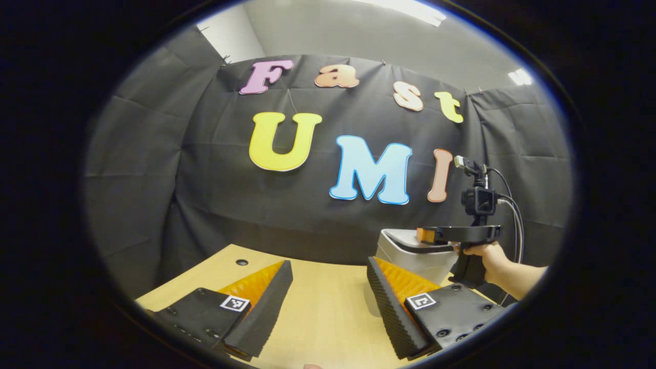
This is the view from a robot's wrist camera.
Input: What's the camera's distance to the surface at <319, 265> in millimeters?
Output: 516 millimetres.
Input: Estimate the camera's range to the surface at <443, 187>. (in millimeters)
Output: 531 millimetres.
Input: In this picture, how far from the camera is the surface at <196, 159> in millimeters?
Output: 523 millimetres.
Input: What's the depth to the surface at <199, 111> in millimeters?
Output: 506 millimetres.
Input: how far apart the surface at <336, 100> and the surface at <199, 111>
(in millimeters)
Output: 635 millimetres.
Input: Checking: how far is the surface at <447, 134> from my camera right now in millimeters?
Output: 534 millimetres.
